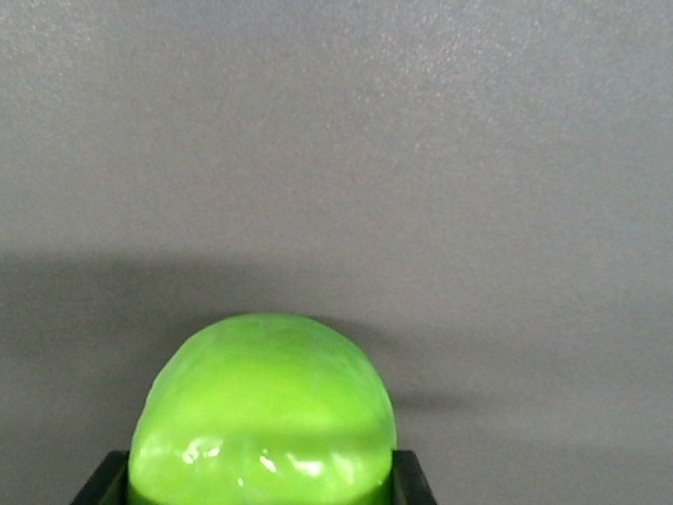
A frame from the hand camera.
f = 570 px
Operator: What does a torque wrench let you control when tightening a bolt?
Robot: It lets you control how much turning force is applied to the bolt.
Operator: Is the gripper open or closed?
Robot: Closed around the green object
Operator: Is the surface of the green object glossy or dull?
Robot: Glossy
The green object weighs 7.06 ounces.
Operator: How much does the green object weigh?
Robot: The green object weighs 7.06 ounces.
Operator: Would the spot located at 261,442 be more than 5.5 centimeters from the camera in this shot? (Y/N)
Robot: Y.
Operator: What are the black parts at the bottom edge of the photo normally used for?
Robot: They are gripper jaws, used for grasping and holding things.
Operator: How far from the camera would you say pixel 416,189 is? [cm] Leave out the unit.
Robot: 18.5
